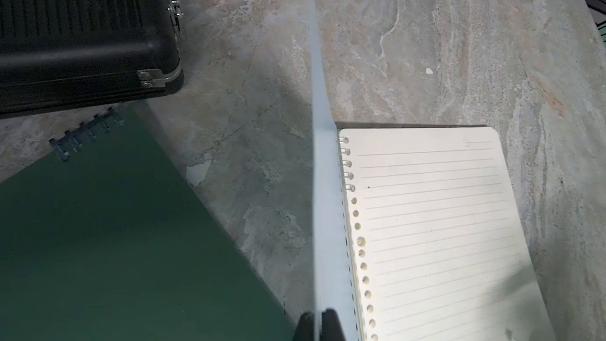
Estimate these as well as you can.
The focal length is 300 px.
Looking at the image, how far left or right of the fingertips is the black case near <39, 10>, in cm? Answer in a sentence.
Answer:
I need to move sideways to line up with the black case near <39, 10>, and the move is 15.6 cm left.
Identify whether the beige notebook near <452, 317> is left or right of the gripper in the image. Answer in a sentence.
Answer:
To bring the tool in line with the beige notebook near <452, 317>, nudge it right.
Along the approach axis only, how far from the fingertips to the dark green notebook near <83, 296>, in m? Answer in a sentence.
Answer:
The gripper's remaining advance to be level with the dark green notebook near <83, 296> is 0.064 m.
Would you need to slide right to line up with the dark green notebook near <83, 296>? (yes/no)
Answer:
No.
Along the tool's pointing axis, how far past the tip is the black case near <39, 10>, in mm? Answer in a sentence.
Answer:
Moving straight along its axis, the tool tip reaches the level of the black case near <39, 10> after 119 mm.
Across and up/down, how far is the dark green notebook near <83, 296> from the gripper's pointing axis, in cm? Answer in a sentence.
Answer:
In the gripper frame, pointing the fingers straight at the dark green notebook near <83, 296> calls for a shift of 14.6 cm left and 7.1 cm down.
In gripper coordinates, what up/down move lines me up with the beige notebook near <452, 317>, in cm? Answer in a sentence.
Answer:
The up/down offset of the beige notebook near <452, 317> from the tool axis, in the gripper's own frame, is 14.0 cm down.
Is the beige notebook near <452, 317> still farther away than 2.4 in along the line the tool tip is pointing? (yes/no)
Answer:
Yes.
